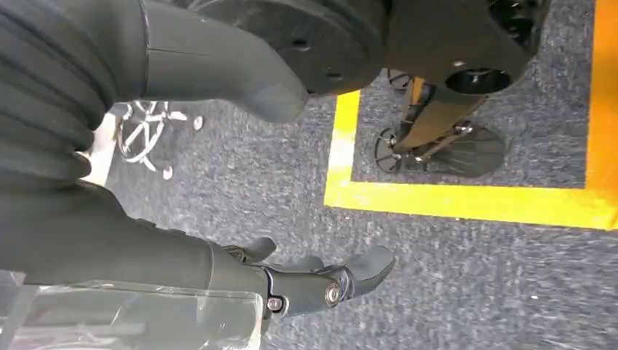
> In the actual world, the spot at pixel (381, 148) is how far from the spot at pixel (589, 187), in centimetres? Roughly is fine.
35
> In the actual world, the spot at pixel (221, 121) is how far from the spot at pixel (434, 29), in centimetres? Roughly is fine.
89
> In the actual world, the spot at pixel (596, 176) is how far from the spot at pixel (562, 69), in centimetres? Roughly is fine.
19
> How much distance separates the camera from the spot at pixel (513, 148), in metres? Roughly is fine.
0.55
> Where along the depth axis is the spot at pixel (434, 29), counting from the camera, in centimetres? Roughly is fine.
19
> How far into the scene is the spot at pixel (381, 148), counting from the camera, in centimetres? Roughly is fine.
69
